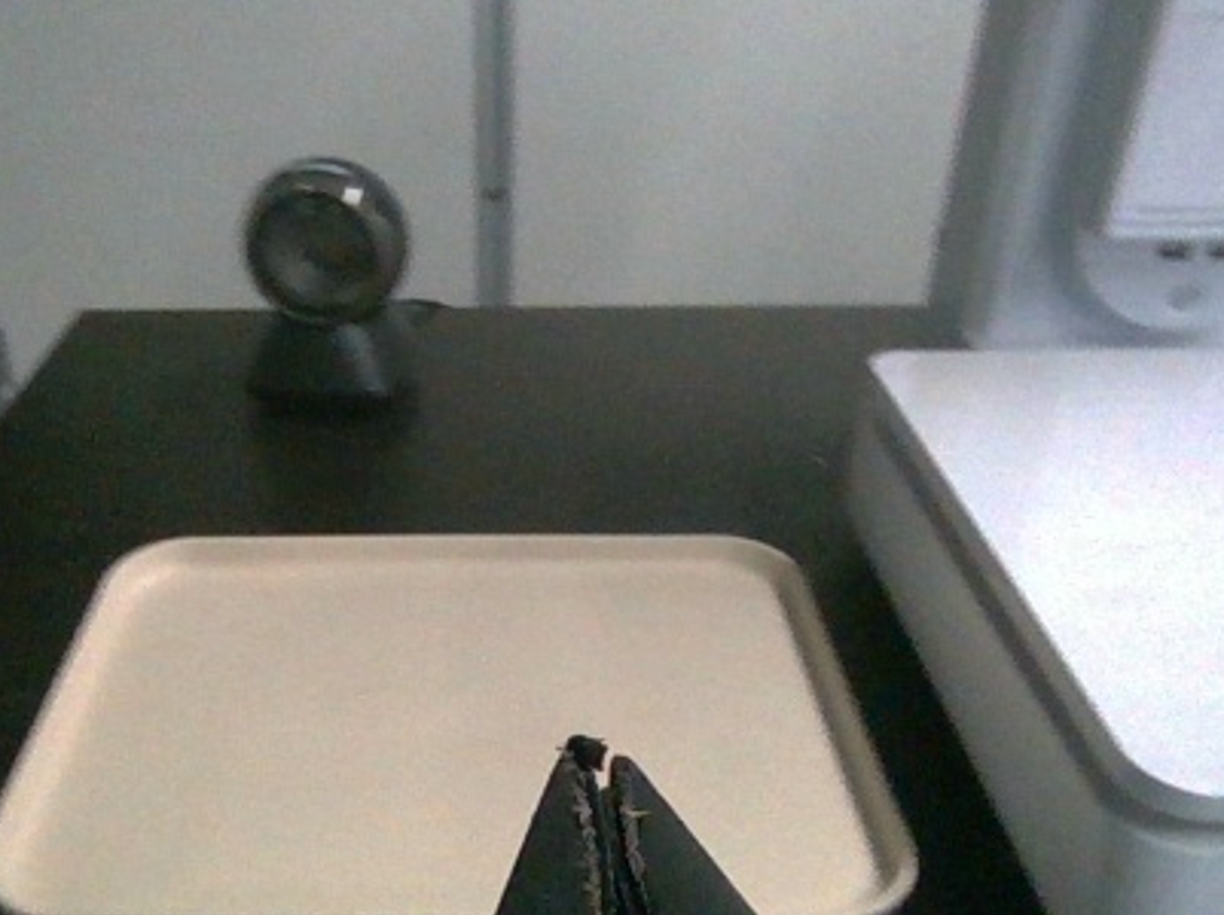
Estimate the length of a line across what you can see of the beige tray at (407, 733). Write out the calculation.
True size ≈ 30.3 cm
Opposite edges: (32, 732), (865, 735)
Size in pixels = √((865 − 32)² + (735 − 732)²) = 833 px
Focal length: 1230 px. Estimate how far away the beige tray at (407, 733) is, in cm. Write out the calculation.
Depth = focal length × true size / size in pixels = 1230 × 30.3 / 833 = 44.7 cm
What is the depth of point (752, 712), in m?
0.471
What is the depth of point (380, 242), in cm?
66.0
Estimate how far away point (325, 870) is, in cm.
40.5
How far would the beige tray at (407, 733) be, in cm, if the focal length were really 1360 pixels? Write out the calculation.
Depth = focal length × true size / size in pixels = 1360 × 30.3 / 833 = 49.5 cm
